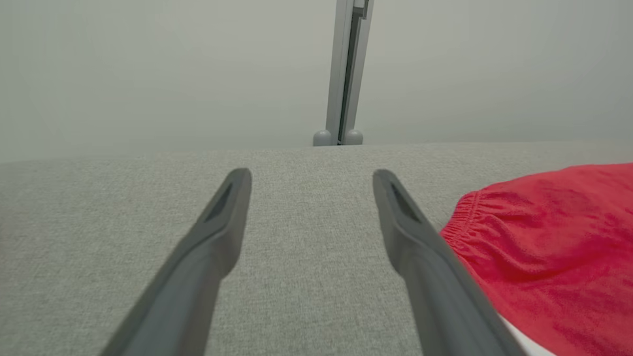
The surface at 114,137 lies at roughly 62.5cm from the camera.
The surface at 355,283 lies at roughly 21.0cm from the camera.
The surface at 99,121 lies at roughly 60.2cm from the camera.
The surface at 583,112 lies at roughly 73.7cm from the camera.
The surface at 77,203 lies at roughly 27.3cm from the camera.
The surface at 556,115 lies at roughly 73.3cm from the camera.
